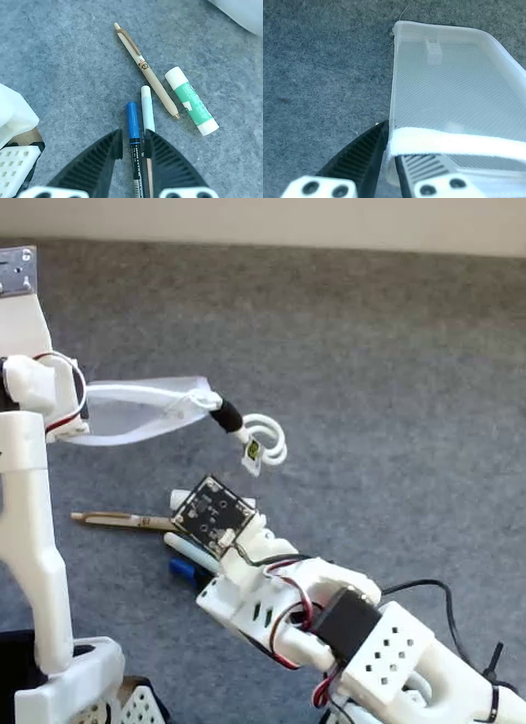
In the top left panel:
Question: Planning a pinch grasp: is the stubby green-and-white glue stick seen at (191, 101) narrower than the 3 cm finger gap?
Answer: yes

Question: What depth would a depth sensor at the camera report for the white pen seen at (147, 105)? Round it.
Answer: Estimated at 21 cm.

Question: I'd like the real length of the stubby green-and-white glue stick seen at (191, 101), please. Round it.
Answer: It measures roughly 8 cm.

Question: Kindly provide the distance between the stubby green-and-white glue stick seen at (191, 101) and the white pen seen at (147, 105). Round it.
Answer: Best guess: 5 cm.

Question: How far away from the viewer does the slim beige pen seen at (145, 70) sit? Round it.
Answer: Maybe 22 cm.

